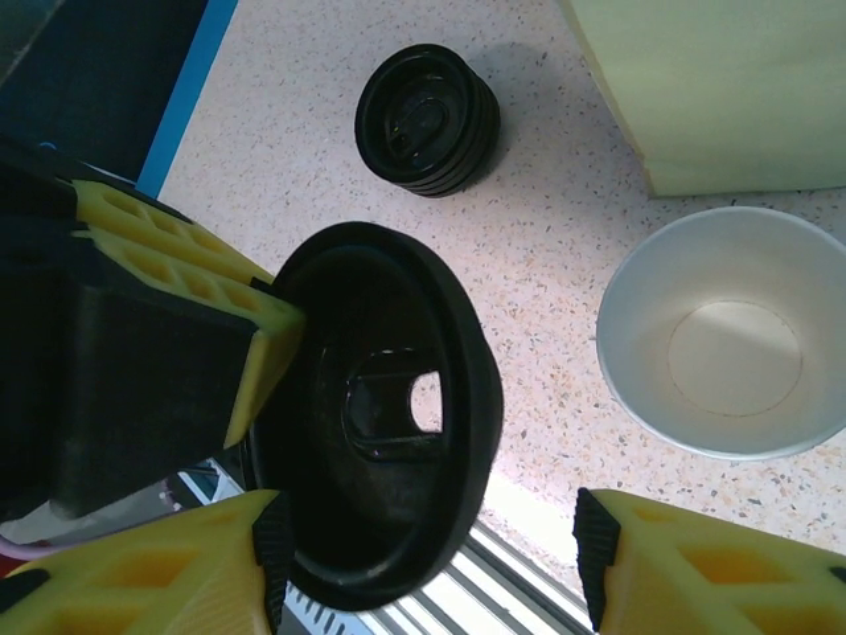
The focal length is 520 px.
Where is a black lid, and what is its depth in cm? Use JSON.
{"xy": [386, 492], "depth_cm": 13.1}
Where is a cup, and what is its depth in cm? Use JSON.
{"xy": [721, 343], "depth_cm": 27.0}
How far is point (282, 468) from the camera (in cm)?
14.5
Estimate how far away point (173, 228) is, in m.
0.14
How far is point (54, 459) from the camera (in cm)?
10.0
